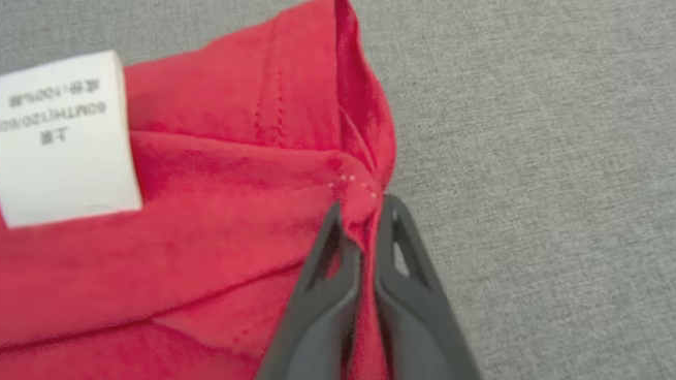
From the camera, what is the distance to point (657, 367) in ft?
0.47

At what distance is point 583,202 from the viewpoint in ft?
0.53

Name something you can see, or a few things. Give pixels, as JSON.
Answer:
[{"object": "label", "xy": [65, 138]}]

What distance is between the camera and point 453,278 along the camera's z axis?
15.0 cm

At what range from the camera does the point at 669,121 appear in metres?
0.18

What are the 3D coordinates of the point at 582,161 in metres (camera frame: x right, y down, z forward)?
(0.082, -0.009, 0.168)

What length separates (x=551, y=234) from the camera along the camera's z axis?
0.515 ft

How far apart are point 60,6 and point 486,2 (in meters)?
0.16

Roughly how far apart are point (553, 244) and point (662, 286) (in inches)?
1.36

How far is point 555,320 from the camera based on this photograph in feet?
0.48

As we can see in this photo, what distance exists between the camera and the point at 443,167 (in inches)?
6.47

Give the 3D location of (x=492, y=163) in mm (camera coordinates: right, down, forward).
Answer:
(51, -8, 166)

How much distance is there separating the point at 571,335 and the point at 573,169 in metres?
0.05

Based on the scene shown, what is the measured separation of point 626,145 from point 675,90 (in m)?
0.04

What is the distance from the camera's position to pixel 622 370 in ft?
0.47
